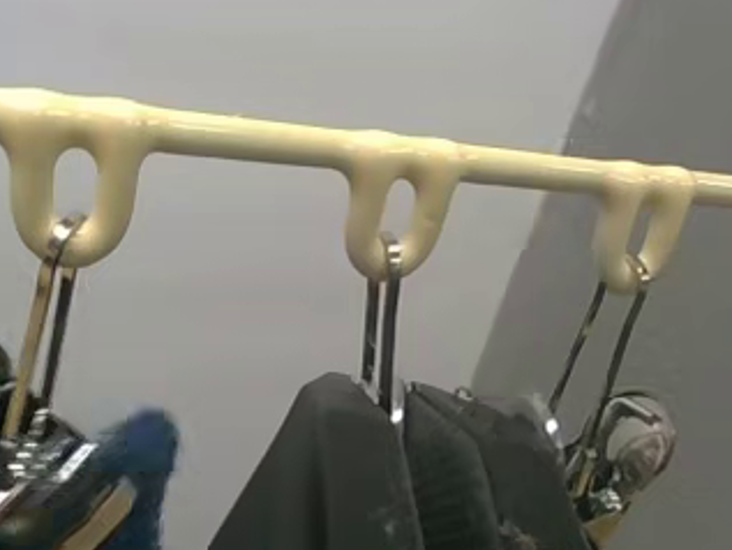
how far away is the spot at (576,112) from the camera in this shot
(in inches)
34.4 inches

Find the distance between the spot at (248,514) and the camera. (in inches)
2.9 inches

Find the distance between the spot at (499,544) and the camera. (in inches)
2.8 inches

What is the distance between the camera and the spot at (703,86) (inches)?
30.8 inches

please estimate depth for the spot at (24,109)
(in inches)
4.5 inches

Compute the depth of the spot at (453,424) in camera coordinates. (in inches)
3.4 inches

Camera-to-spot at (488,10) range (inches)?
31.2 inches

